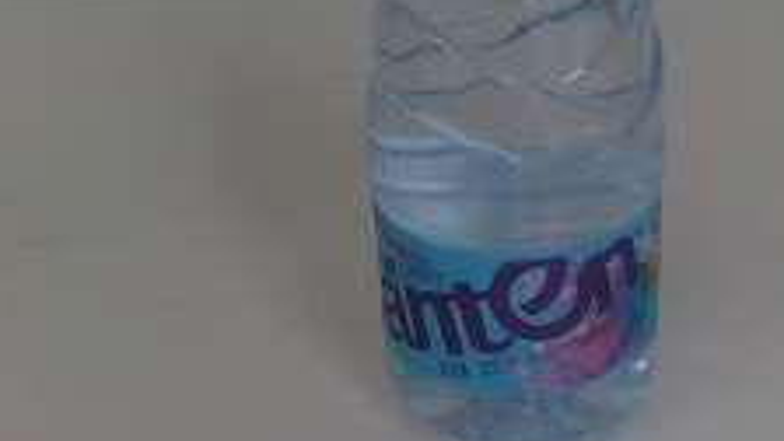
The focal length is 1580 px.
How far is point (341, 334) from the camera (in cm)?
42.2
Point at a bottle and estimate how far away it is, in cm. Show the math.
Pixel: (516, 43)
Edges: (372, 73), (663, 73)
Size in the image = 663 - 372 = 291 px
Real size: about 6.0 cm
Distance from the camera = focal length * real size / size in the image = 1580 * 6.0 / 291 = 32.6 cm
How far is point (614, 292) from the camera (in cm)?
34.6
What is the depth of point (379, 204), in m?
0.350
